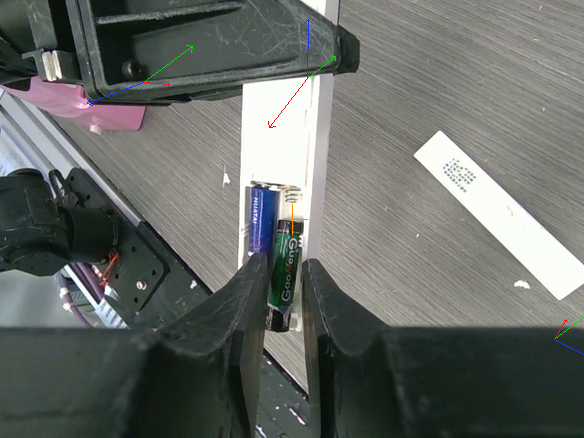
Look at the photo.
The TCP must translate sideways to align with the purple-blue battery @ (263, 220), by 0.3 inches to the left.
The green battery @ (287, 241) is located 0.4 inches from the end effector's fingertips.
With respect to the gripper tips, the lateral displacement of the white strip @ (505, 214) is 6.4 inches to the right.
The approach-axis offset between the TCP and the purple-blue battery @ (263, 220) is 0.5 inches.
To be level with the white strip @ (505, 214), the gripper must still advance 4.3 inches.
